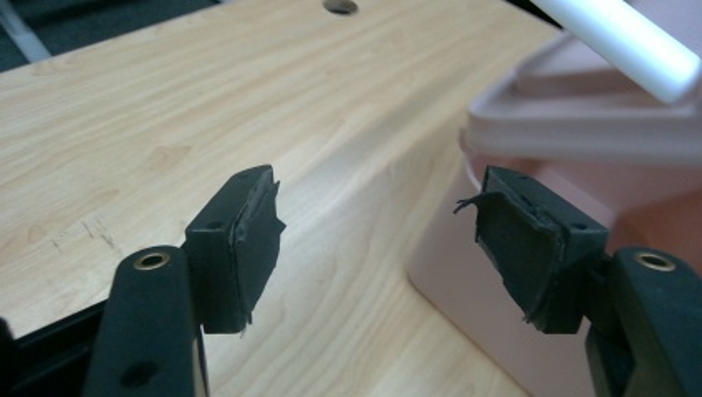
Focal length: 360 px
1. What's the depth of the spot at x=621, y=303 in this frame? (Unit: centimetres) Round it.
About 6 cm
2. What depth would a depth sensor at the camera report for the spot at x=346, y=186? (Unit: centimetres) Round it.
About 32 cm
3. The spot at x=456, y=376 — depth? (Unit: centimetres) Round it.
About 24 cm
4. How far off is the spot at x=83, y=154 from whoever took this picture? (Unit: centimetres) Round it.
About 30 cm
